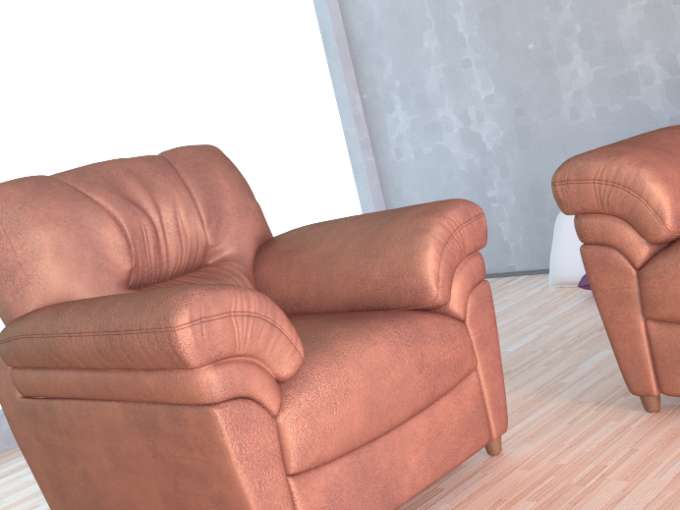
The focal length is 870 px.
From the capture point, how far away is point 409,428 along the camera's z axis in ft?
6.11

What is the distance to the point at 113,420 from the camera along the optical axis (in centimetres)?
174

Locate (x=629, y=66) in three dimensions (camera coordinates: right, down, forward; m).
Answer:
(1.23, -0.80, 3.77)

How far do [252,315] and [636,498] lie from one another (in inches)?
33.2

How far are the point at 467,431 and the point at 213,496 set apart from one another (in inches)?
25.9

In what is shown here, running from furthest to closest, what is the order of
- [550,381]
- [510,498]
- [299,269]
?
[550,381] → [299,269] → [510,498]

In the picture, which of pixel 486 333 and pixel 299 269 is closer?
pixel 486 333

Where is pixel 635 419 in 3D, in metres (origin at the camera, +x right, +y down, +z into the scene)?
(0.72, 0.40, 2.15)

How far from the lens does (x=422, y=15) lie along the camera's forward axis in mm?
4413

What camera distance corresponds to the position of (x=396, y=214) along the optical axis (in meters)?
2.13

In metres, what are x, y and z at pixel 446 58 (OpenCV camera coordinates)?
(0.53, -0.98, 4.38)

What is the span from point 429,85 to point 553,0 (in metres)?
0.79

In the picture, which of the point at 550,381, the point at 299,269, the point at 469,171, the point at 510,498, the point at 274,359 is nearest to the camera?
the point at 274,359

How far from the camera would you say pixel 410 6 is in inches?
175

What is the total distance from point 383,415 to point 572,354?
1233mm

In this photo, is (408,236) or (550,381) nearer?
(408,236)

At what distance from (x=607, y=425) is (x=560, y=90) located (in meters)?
2.21

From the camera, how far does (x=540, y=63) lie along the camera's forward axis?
4039 mm

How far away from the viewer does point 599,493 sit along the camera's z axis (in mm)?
1795

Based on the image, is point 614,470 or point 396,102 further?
point 396,102

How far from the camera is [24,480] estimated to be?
2.81 metres

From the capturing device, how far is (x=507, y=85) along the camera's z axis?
418 cm

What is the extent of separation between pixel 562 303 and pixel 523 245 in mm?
807
